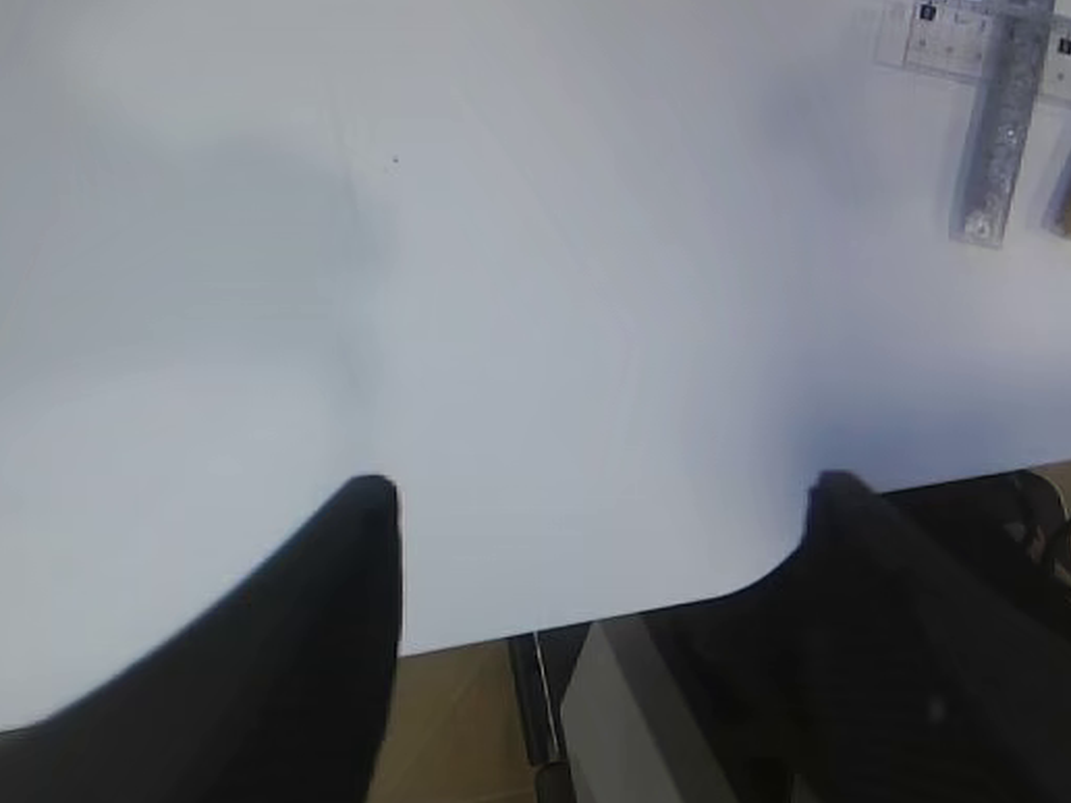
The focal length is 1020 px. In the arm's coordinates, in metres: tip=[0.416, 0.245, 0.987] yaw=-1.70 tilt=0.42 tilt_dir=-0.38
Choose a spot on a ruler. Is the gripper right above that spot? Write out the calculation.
Ruler: at (937, 30)
Going straight down, the gripper lands at: (520, 393)
Error right in the image ~ 0.144 m
Error up in the image ~ 0.127 m
Image right, in the arm's axes = (cos(yaw), sin(yaw)) = (cos(-1.70), sin(-1.70)) = (-0.129, -0.992)
Image up, in the arm's axes = (-sin(yaw), cos(yaw)) = (0.992, -0.129)
Move = error right * image right + error up * image up = 0.144 * (-0.129, -0.992) + 0.127 * (0.992, -0.129) = (0.107, -0.159) m
Goal = tip + move = (0.416, 0.245) + (0.107, -0.159) = (0.523, 0.086) m
Distance to move = sqrt(0.107**2 + (-0.159)**2) = 0.192 m
Lined up (within 0.02 m)? 0.192 >= 0.02, so no
